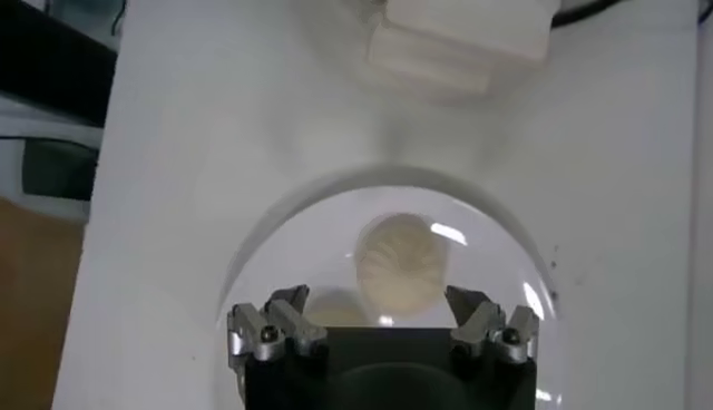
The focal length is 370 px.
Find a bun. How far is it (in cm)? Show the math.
Pixel: (401, 259)
Edge pixels: (397, 316), (403, 213)
Apparent size = √((403 − 397)² + (316 − 213)²) = 103 px
Physical size ≈ 9.6 cm
Depth = focal length × physical size / apparent size = 370 × 9.6 / 103 = 34.5 cm
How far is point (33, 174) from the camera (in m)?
0.79
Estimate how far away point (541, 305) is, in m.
0.34
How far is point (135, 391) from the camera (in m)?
0.32
